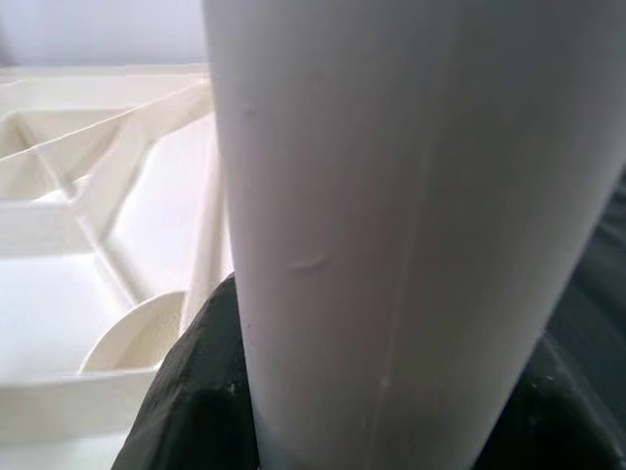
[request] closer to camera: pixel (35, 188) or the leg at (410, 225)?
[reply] the leg at (410, 225)
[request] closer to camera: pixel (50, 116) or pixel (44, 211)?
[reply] pixel (44, 211)
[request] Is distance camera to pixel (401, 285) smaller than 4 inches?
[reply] yes
